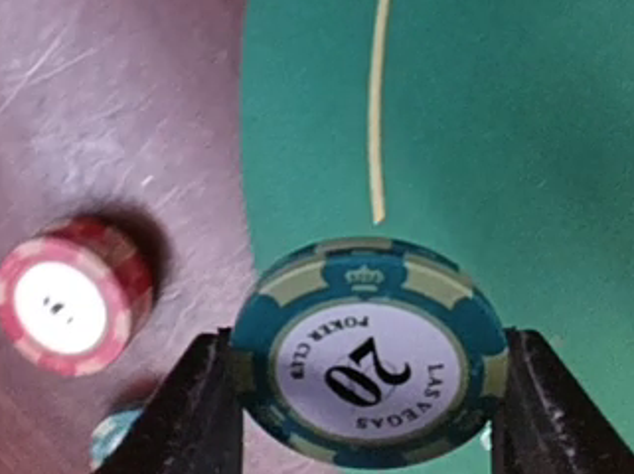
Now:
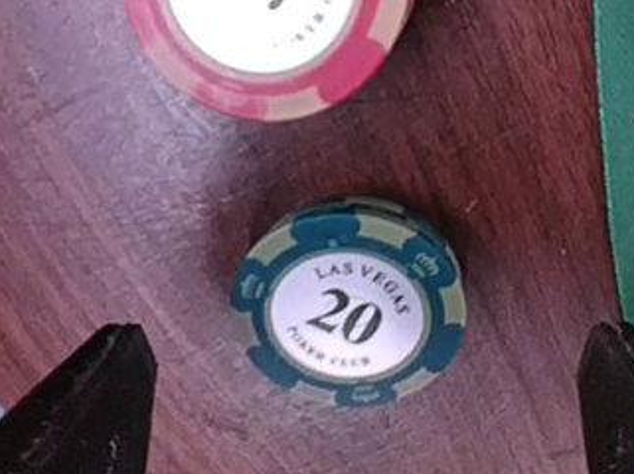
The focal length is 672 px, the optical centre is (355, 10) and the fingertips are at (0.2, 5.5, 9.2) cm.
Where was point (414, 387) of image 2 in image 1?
out of view
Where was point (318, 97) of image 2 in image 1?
[98, 363]
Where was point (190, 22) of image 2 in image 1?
[32, 329]
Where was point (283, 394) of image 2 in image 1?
out of view
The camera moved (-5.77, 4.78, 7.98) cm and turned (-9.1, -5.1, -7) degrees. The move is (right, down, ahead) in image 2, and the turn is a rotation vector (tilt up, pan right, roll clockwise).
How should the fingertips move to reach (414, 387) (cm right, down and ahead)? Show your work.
Match in image 1: out of view, so can't triangulate
Estimated depth ≈ 10.4 cm
Right of the camera ≈ 1.0 cm
Down from the camera ≈ 6.6 cm
From the fingertips = (right, down, depth) − fingertips = (1.0, 6.6, 10.4) − (0.2, 5.5, 9.2) = (0.8, 1.1, 1.2) cm
Between the fingers? maybe
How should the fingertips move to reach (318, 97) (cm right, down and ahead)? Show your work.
Match in image 1: (98, 363)
Lens distortion: too large to triangulate
Estimated depth ≈ 8.9 cm
Right of the camera = (x − centre x) × depth ÷ focal length = (318 − 355) × 8.9 ÷ 672 = -0.5 cm
Down from the camera = (y − centre y) × depth ÷ focal length = (97 − 10) × 8.9 ÷ 672 = 1.2 cm
From the fingertips = (right, down, depth) − fingertips = (-0.5, 1.2, 8.9) − (0.2, 5.5, 9.2) = (-0.7, -4.3, -0.3) cm
Between the fingers? no
